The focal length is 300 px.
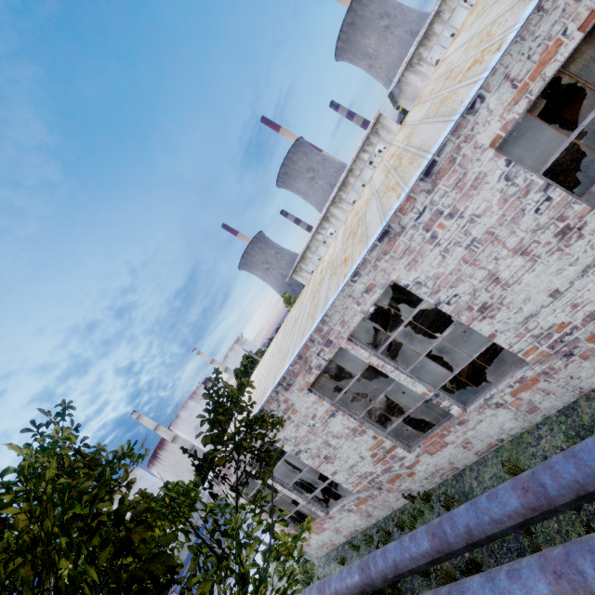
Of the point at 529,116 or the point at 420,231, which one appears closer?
the point at 420,231

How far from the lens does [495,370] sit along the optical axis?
805 cm

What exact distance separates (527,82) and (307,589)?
39.9 ft

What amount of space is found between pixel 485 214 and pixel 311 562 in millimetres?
12948

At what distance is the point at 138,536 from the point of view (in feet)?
15.5

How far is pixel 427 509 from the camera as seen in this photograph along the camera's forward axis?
7.50m

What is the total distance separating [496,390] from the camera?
6219 mm

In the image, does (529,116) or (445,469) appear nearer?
(445,469)

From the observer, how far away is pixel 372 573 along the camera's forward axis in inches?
253

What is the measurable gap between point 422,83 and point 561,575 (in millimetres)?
26984

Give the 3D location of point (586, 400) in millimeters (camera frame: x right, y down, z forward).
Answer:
(5466, 1945, 5633)

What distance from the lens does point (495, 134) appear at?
14.5ft

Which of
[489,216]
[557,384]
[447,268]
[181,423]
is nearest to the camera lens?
[489,216]

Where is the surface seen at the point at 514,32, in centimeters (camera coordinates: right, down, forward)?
(279, -341, 382)

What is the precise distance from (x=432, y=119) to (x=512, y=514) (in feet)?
22.6

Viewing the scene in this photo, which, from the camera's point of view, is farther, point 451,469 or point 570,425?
point 451,469

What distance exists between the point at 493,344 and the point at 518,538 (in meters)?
4.84

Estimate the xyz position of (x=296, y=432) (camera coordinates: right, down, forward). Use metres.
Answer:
(-0.04, 3.88, 8.52)

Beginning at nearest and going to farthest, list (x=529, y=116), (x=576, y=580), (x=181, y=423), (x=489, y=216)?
(x=576, y=580) → (x=489, y=216) → (x=529, y=116) → (x=181, y=423)

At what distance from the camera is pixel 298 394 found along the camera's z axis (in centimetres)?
785

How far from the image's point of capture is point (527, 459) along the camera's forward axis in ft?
19.8

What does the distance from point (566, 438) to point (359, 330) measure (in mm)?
15089

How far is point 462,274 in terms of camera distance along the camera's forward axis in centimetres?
541
